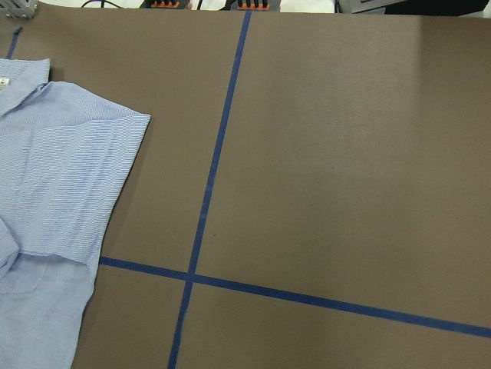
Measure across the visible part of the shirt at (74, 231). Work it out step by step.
Actual size ≈ 38.3 cm
Edge pixels: (74, 84), (74, 350)
Size in pixels = 350 − 84 = 266 px
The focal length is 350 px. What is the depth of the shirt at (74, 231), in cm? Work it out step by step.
Distance = focal length × actual size ÷ size in pixels = 350 × 38.3 ÷ 266 = 50.4 cm
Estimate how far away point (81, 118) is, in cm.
54.0
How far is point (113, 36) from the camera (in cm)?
57.3
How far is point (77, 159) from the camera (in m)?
0.520
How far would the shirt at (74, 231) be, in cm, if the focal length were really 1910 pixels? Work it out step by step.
Distance = focal length × actual size ÷ size in pixels = 1910 × 38.3 ÷ 266 = 275.0 cm
